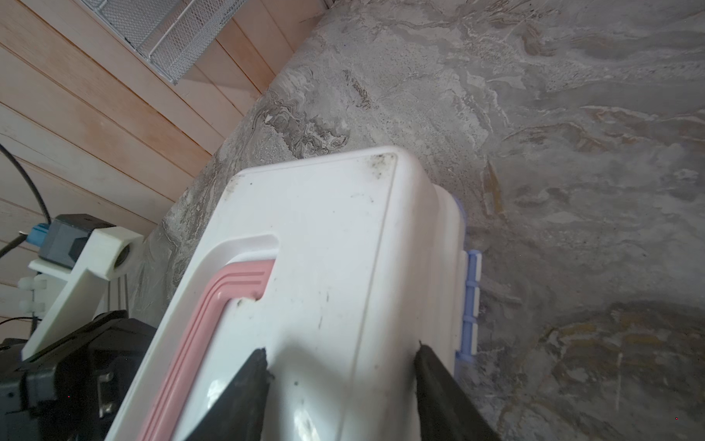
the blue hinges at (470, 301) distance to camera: 13.7 cm.
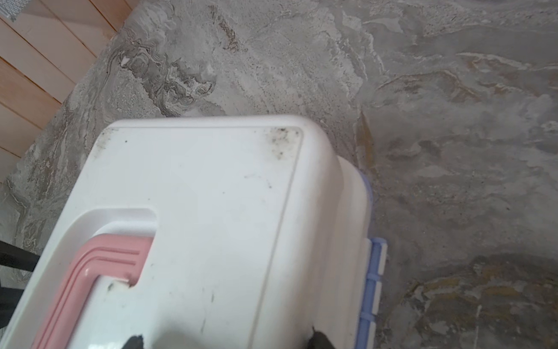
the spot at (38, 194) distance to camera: 37.5 cm.
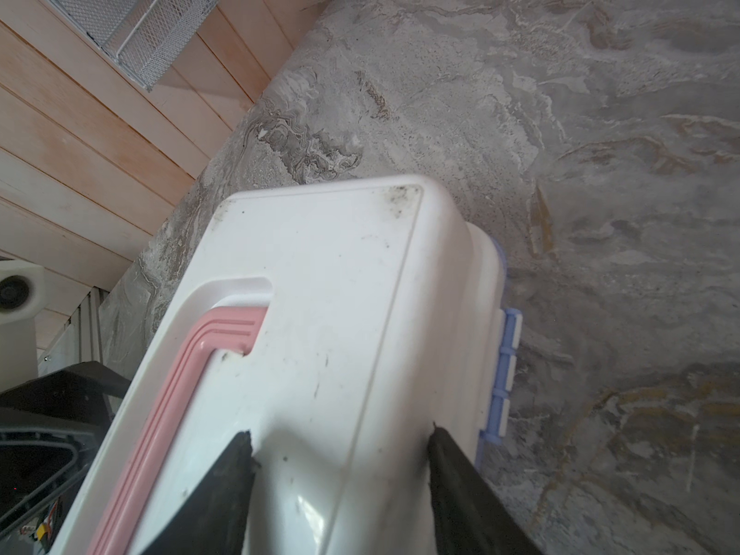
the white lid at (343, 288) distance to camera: 10.1 cm.
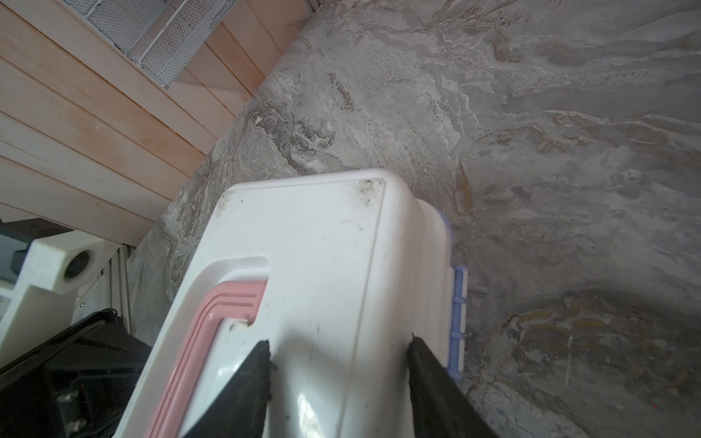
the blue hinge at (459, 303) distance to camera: 11.0 cm.
